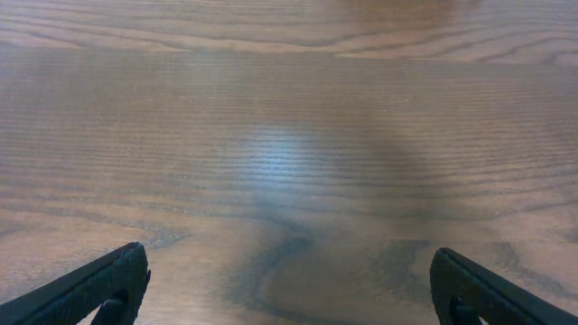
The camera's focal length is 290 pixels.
Which is nearest the camera out of pixel (x=133, y=62) and pixel (x=298, y=195)? Answer in a sentence.
Answer: Pixel (x=298, y=195) is closest.
Which is nearest the camera out of pixel (x=293, y=36) and pixel (x=386, y=104)? Answer in a sentence.
Answer: Pixel (x=386, y=104) is closest.
Which is nearest the camera out of pixel (x=71, y=288) and pixel (x=445, y=282)? Answer in a sentence.
Answer: Pixel (x=71, y=288) is closest.
camera to pixel (x=334, y=111) distance pls
Give it in inches. Tell me briefly.
Answer: 9.8 in or so.
Please estimate how far pixel (x=298, y=195) lies from pixel (x=71, y=288). Give it in inches. Tell me briefly.
Answer: 6.1 in or so.
